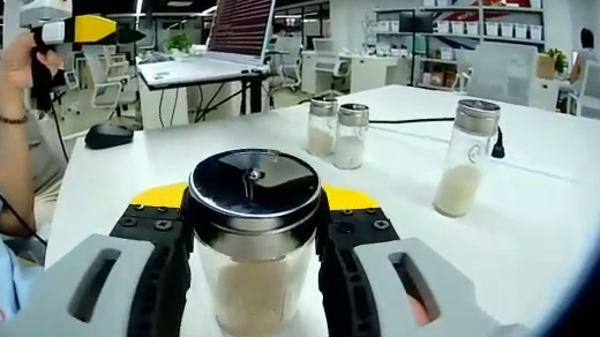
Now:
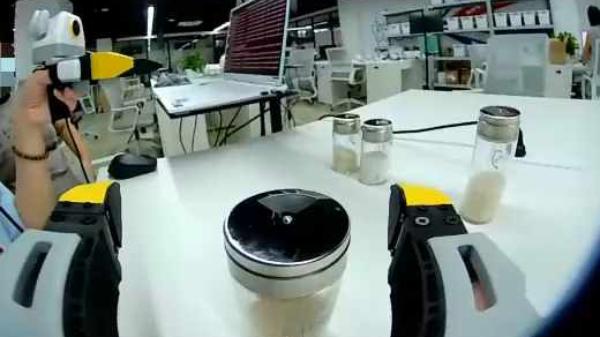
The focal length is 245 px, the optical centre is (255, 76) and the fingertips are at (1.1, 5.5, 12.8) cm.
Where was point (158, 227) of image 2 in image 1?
[128, 195]
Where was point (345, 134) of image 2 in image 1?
[321, 116]
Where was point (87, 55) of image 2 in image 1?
[72, 18]
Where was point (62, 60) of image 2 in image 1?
[48, 23]
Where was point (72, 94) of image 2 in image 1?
[54, 57]
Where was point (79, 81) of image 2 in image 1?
[62, 43]
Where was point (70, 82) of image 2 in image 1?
[54, 44]
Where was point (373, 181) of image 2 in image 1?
[347, 166]
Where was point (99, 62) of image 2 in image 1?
[83, 25]
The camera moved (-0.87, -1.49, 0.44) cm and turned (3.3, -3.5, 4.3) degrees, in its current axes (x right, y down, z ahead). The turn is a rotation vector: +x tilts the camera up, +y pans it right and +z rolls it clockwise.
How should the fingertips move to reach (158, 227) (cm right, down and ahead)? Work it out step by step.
Same point in image 1: (128, 195)
Lens distortion: too large to triangulate
Depth ≈ 23.5 cm
Right of the camera ≈ -11.6 cm
Down from the camera ≈ 18.1 cm
Offset = (right, down, depth) − fingertips = (-11.6, 18.1, 23.5) − (1.1, 5.5, 12.8) = (-12.7, 12.6, 10.7) cm
Is that point where the fingertips would close? no
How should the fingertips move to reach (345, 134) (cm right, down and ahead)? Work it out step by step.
Same point in image 1: (321, 116)
Lens distortion: small
With the camera's turn undone = (321, 116) rotated by (-3.3, 3.5, -4.3) degrees = (342, 126)
Shift in y = 126 − 134 = -8 px, too small to triangulate
Depth ≈ 34.2 cm
Right of the camera ≈ 13.5 cm
Down from the camera ≈ 8.6 cm
Offset = (right, down, depth) − fingertips = (13.5, 8.6, 34.2) − (1.1, 5.5, 12.8) = (12.4, 3.1, 21.4) cm
Is that point where the fingertips would close? no
